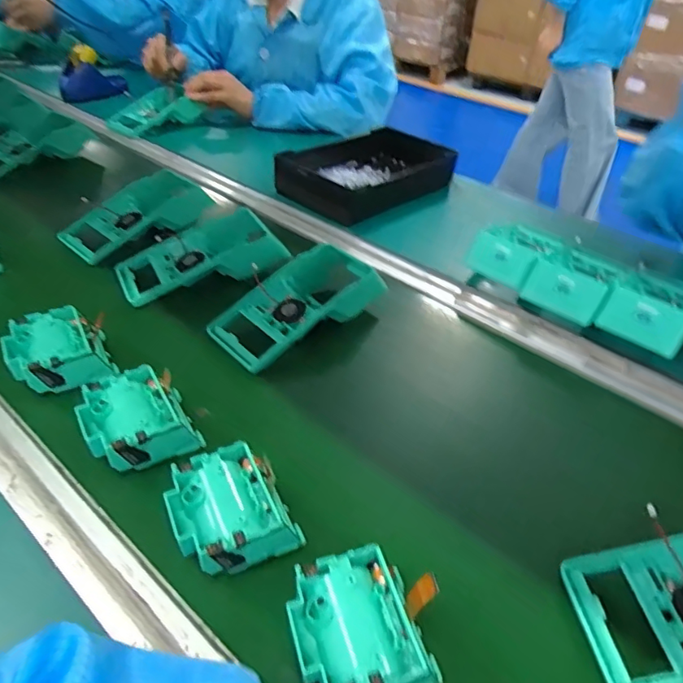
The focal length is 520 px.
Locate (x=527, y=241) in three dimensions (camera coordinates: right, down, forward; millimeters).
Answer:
(249, -134, 703)

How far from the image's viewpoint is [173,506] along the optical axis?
0.354 metres

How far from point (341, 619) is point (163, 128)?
3.176 ft

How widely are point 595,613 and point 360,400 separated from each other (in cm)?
26.5

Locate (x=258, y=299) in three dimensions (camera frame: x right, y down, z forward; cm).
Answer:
(-8.8, -4.5, 56.1)

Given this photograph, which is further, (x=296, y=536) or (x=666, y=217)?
(x=666, y=217)

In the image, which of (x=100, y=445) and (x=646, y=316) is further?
(x=646, y=316)

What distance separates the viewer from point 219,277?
1.983ft

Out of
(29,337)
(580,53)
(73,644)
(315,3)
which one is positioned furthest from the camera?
(580,53)

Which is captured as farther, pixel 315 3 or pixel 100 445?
pixel 315 3

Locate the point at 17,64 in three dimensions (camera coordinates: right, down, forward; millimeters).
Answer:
(-791, -676, 1279)

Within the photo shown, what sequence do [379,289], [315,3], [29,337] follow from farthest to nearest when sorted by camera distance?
1. [315,3]
2. [379,289]
3. [29,337]

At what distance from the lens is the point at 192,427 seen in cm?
43.4

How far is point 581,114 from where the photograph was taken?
6.789ft

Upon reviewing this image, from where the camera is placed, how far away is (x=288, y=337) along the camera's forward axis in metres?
0.512

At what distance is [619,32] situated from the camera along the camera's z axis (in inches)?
73.15

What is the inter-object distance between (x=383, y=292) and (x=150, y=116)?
66.1 cm

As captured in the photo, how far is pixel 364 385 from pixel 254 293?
0.153 metres

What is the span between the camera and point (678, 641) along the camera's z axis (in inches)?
12.52

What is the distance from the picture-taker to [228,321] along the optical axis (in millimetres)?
547

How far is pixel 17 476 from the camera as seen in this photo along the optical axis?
406 mm

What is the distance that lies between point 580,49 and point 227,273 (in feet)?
6.257

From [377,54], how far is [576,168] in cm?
143.2
